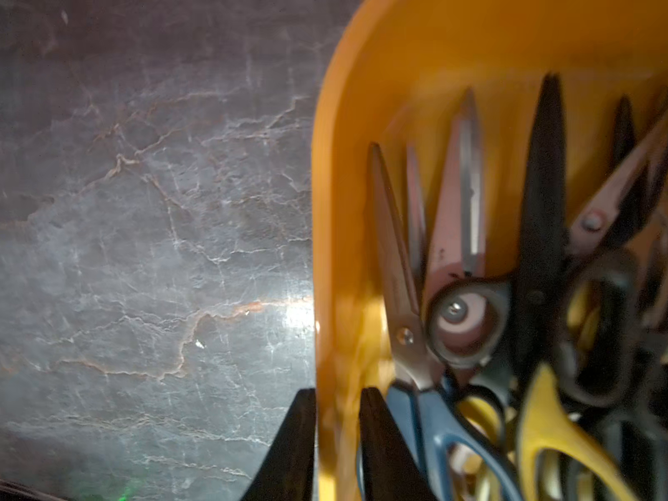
As for the spot at pixel <170, 281> and the spot at pixel <590, 216>, the farther away is the spot at pixel <170, 281>.
From where the picture was taken, the spot at pixel <28, 349> is about 8 inches away.
The spot at pixel <205, 48> is farther from the camera than the spot at pixel <555, 145> by 1 inch.
As far as I can tell, the spot at pixel <245, 358> is 7 inches from the camera.
Along the camera's viewing axis, the spot at pixel <21, 163> is 7 inches out.
In the real scene, the spot at pixel <245, 358> and the spot at pixel <205, 48> are separated by 6 inches, point to point.
